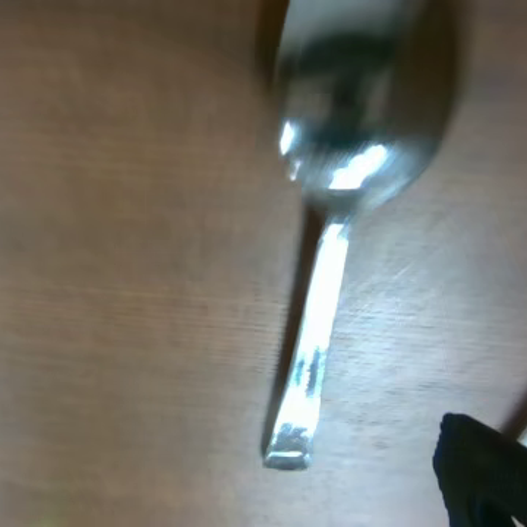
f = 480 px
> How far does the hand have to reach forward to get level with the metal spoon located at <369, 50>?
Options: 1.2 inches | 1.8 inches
1.8 inches
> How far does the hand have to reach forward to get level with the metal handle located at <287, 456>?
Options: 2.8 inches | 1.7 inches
2.8 inches
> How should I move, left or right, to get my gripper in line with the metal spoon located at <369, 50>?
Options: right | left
right
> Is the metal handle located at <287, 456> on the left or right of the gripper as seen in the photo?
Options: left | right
right
